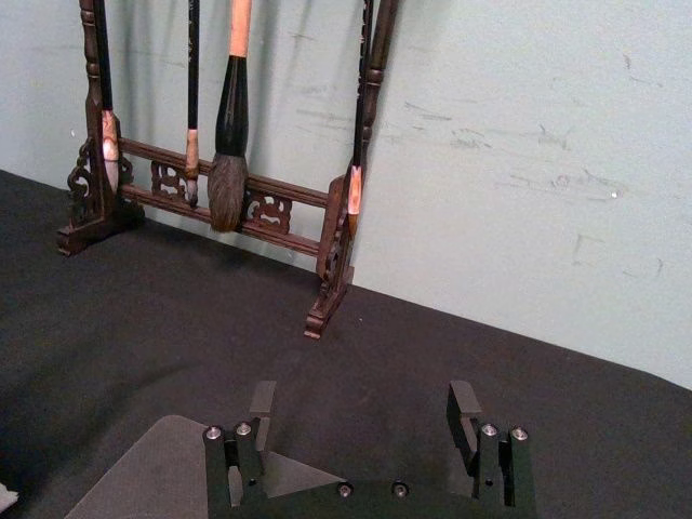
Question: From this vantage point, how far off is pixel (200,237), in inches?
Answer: 18.4 in.

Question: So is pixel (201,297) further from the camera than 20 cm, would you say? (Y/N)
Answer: Y.

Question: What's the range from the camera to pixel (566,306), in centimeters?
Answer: 37.2 cm.

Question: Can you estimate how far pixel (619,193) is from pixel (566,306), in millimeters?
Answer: 105 mm.

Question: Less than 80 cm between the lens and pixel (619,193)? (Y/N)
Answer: Y.

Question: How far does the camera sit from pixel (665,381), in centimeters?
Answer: 36.6 cm.

